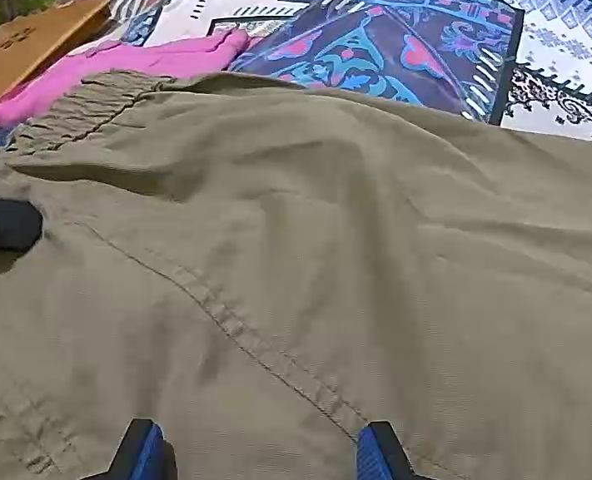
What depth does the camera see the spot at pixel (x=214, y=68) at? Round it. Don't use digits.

Forty-two centimetres.

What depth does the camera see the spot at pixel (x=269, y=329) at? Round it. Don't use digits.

Fourteen centimetres.

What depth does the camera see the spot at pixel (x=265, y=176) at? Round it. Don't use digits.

Eighteen centimetres.

